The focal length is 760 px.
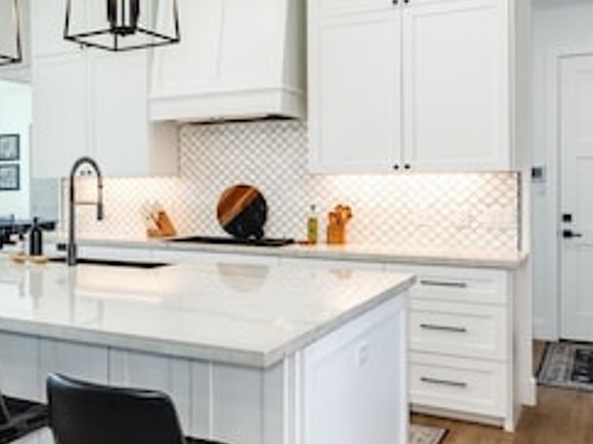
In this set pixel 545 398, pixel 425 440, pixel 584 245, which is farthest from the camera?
pixel 584 245

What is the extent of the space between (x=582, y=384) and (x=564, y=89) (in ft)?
7.50

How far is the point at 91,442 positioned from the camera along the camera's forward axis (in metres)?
1.79

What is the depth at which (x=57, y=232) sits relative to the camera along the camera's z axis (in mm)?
5873

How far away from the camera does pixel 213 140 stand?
540 centimetres

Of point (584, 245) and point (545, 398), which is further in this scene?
point (584, 245)

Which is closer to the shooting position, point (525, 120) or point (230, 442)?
point (230, 442)

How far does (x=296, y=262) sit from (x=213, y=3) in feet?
5.80

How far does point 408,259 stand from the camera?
13.8 ft

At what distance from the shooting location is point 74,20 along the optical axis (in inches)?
210

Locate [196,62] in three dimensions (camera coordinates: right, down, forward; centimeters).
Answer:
(-67, -105, 492)

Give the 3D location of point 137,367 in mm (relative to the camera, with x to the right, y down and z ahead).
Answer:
(-490, 444, 2296)

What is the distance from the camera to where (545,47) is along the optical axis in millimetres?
6238

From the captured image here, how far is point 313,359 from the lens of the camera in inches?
85.4

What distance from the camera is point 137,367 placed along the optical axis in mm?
2296

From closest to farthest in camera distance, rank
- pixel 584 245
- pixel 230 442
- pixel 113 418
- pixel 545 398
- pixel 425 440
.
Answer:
1. pixel 113 418
2. pixel 230 442
3. pixel 425 440
4. pixel 545 398
5. pixel 584 245

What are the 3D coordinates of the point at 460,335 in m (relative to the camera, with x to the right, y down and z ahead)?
(0.80, 0.58, 4.20)

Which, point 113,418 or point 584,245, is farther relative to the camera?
point 584,245

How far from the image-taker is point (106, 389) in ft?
5.71

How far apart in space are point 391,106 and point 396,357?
1.89 meters

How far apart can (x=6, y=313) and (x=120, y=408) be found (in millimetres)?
580

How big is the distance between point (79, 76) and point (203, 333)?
12.8ft

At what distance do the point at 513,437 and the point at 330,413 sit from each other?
206cm
